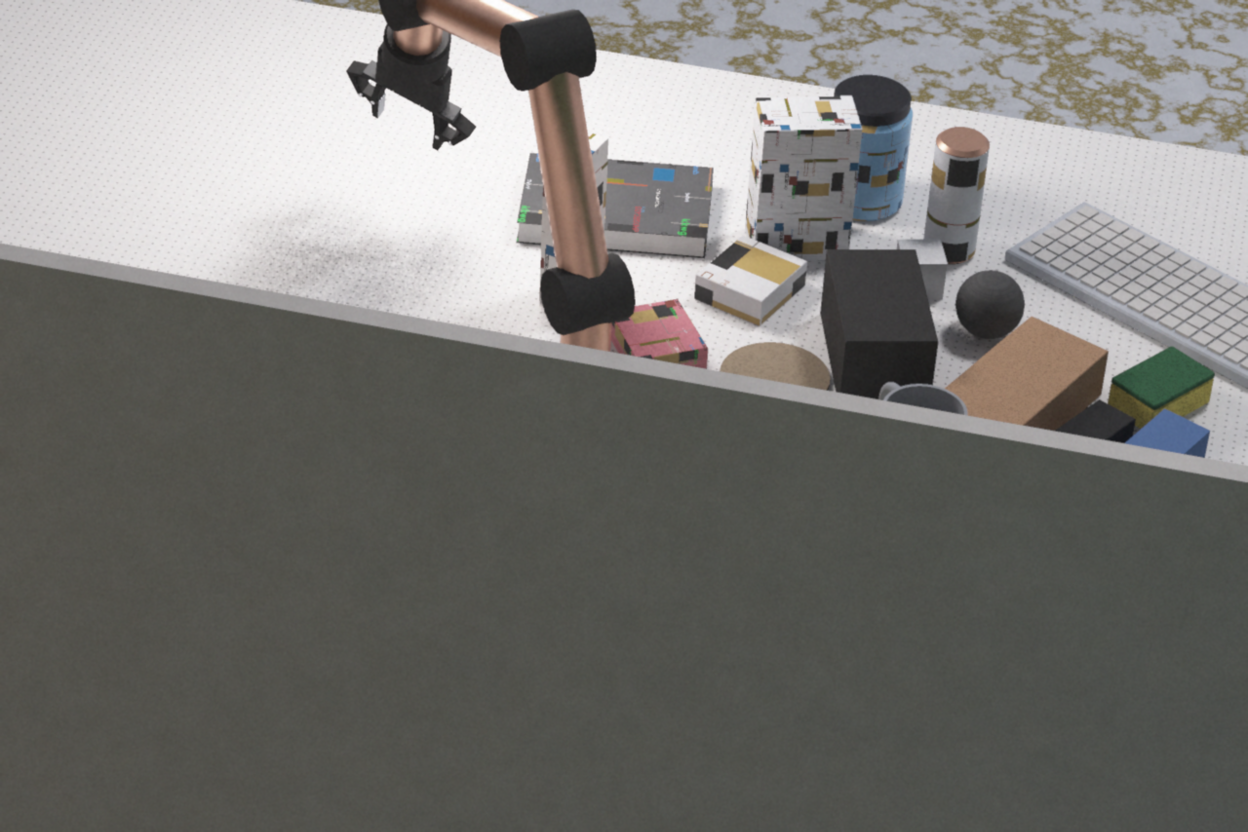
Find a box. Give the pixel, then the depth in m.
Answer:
[877, 321], 2.982 m

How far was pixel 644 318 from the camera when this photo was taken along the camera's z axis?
10.019 feet

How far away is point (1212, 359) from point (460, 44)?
3.025 ft

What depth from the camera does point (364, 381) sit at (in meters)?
2.470

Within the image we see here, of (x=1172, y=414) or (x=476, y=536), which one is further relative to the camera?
(x=1172, y=414)

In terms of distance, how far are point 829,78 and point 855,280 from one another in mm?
1880

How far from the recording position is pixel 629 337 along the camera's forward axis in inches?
119.20

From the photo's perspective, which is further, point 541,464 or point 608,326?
point 608,326

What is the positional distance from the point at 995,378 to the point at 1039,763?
20.56 inches

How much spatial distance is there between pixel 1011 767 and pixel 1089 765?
0.063 m

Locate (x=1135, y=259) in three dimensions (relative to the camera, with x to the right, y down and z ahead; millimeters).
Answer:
(509, -156, 3190)

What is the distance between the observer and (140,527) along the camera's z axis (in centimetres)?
261.7

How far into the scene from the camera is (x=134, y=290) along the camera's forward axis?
2471 mm

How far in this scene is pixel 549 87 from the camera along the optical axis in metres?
2.798

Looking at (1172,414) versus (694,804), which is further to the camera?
(1172,414)

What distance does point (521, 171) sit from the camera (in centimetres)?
329.4

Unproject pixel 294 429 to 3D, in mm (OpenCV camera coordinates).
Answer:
(-258, 10, 2515)

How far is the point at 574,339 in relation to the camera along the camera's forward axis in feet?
9.430
